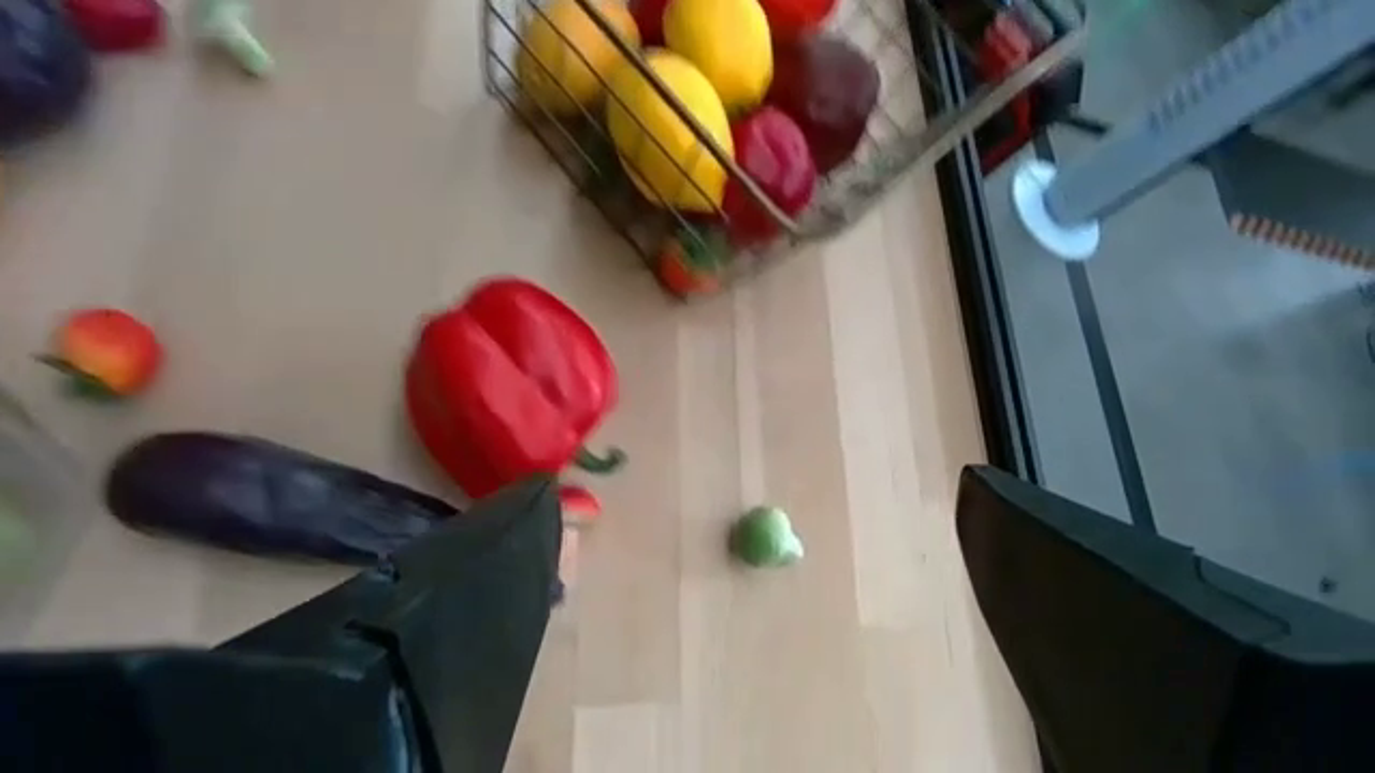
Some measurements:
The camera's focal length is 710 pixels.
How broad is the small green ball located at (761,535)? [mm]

33 mm

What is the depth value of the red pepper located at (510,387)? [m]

0.254 m

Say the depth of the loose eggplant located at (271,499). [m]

0.241 m

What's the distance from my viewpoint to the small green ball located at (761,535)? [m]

0.321 m

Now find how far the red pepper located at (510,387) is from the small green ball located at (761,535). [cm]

13.7 cm

